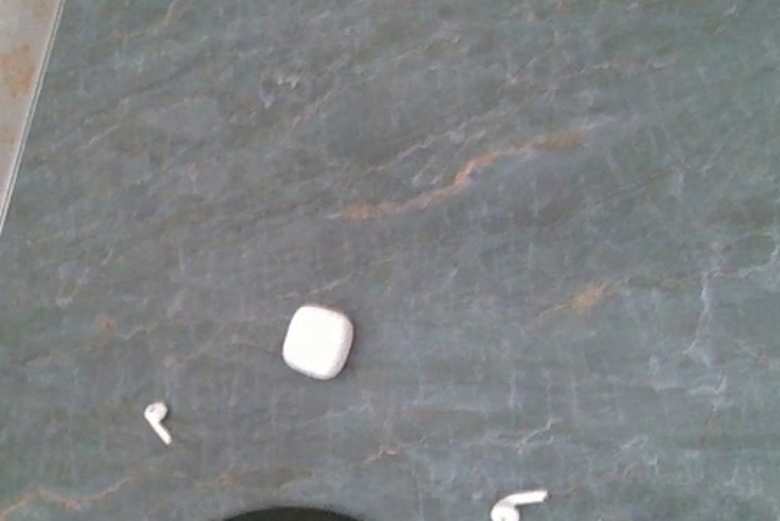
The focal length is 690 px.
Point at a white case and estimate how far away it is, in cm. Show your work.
Position in the image: (318, 341)
Endpoints: (306, 376), (329, 310)
Span in the image = √((329 − 306)² + (376 − 310)²) = 70 px
Real span ≈ 4.6 cm
Depth = focal length × real span / span in the image = 690 × 4.6 / 70 = 45.3 cm
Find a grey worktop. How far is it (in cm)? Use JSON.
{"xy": [652, 213], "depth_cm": 38.2}
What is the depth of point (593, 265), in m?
0.393
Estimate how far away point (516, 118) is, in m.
0.427
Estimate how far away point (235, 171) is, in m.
0.526
